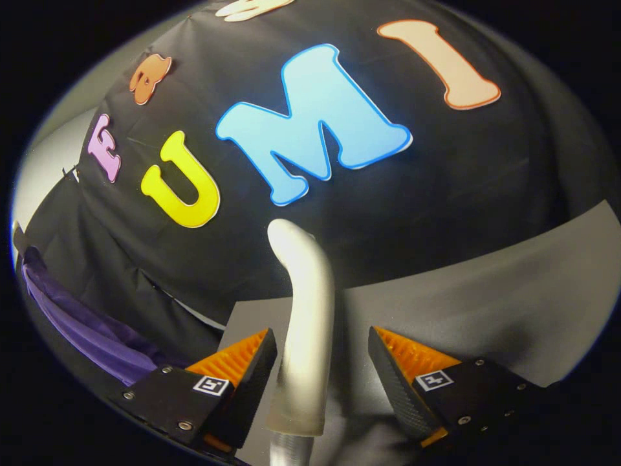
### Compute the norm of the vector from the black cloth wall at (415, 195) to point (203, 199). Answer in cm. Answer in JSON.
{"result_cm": 54.0}

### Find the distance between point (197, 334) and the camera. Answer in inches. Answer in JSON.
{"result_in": 34.2}

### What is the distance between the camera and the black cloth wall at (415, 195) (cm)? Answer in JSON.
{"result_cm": 40.6}

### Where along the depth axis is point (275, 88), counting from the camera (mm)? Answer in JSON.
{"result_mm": 322}

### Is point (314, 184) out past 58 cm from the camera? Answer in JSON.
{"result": false}

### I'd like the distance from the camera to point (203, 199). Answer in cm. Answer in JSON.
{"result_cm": 53.7}

